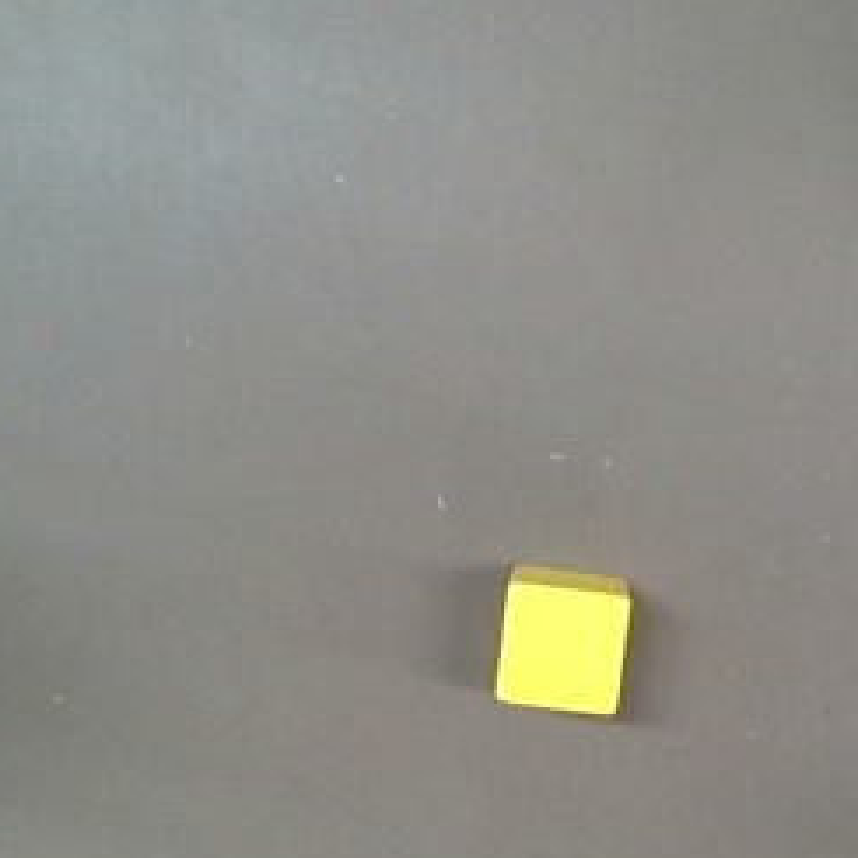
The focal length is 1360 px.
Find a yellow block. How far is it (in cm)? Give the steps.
Position in the image: (562, 646)
Opposite edges: (555, 714), (572, 571)
Size in pixels = sqrt((572 - 555)^2 + (714 - 571)^2) = 144 px
True size ≈ 5.7 cm
Depth = focal length * true size / size in pixels = 1360 * 5.7 / 144 = 53.8 cm
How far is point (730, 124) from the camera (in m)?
0.570
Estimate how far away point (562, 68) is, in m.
0.571
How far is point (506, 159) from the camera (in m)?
0.575
